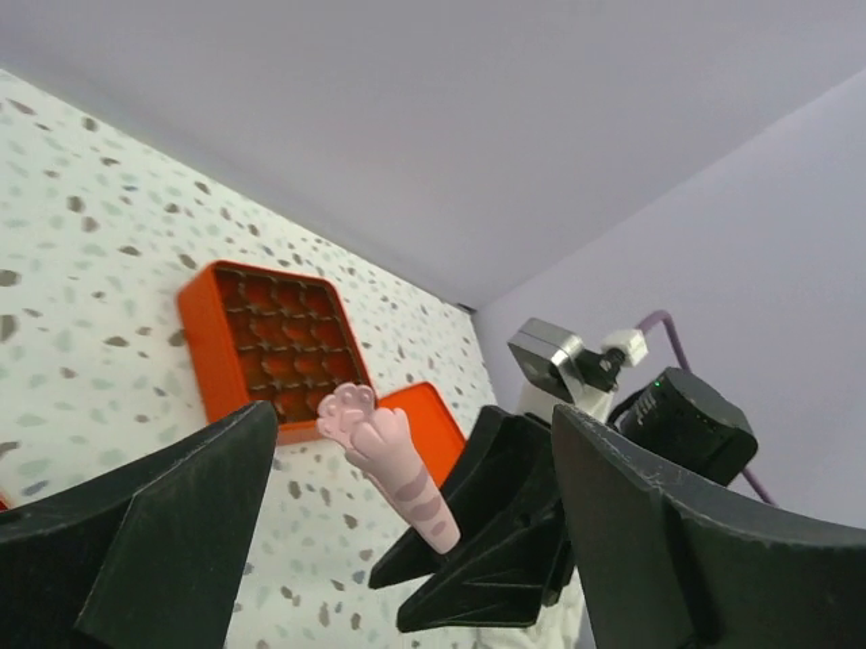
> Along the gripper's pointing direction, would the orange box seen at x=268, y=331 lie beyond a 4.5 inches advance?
Yes
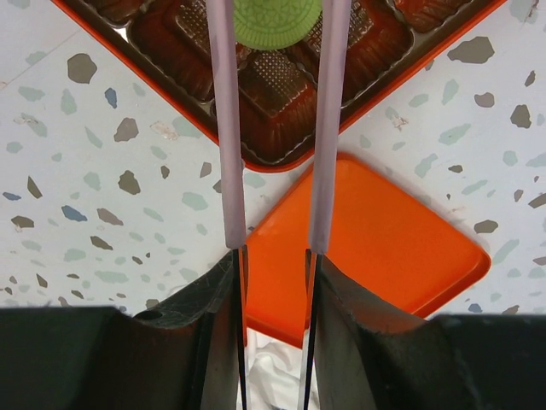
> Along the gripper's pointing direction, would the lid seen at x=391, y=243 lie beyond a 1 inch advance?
Yes
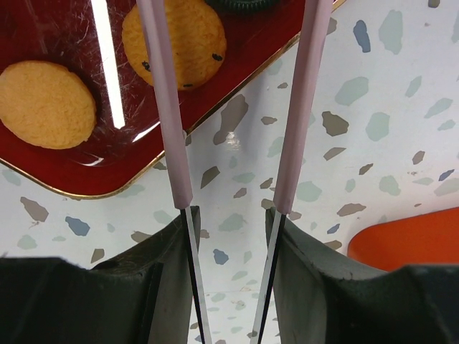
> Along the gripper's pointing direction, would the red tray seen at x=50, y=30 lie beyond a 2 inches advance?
No
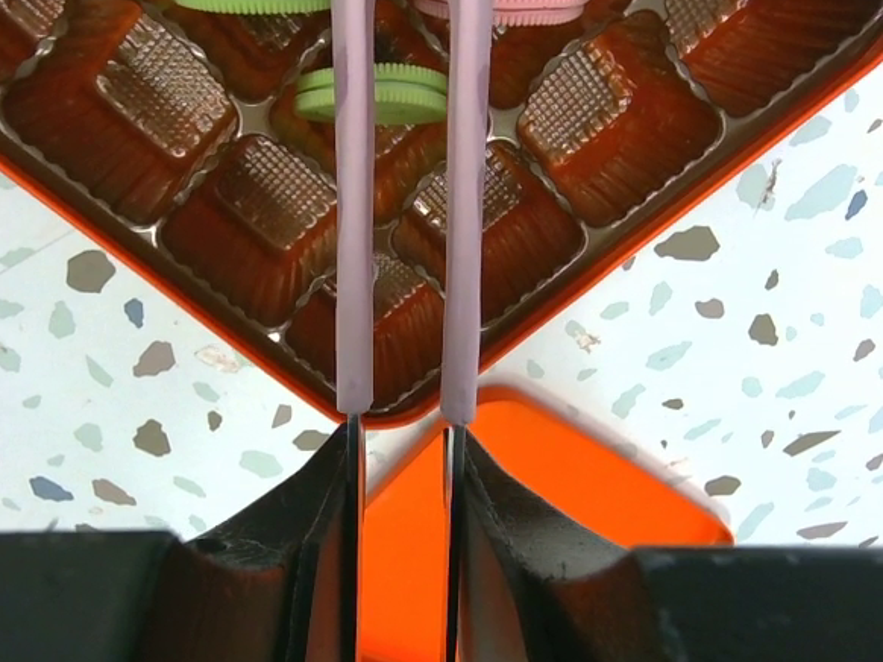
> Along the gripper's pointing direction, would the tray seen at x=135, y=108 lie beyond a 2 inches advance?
Yes
